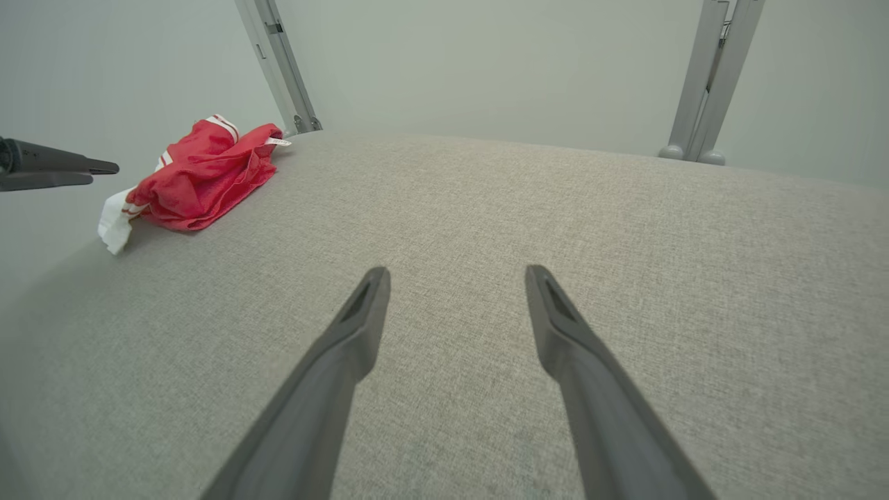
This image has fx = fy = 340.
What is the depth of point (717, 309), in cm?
18.7
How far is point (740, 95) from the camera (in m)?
0.53
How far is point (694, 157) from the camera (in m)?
0.62
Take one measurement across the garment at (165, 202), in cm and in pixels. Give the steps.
Physical size ≈ 24.8 cm
Opposite edges: (108, 248), (266, 124)
Size in the image = sqrt((266 - 108)^2 + (248 - 124)^2) = 201 px
